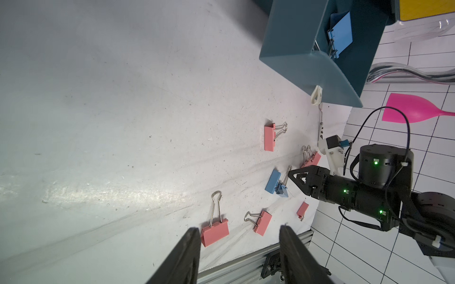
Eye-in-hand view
How much reach is still needed along the approach axis to get level with the pink clip @ [215, 232] (inches)? -> Roughly 4.7 inches.
How far left or right should I steer the arm to line up with the pink clip @ [215, 232] (inches)? -> Left by 1.4 inches.
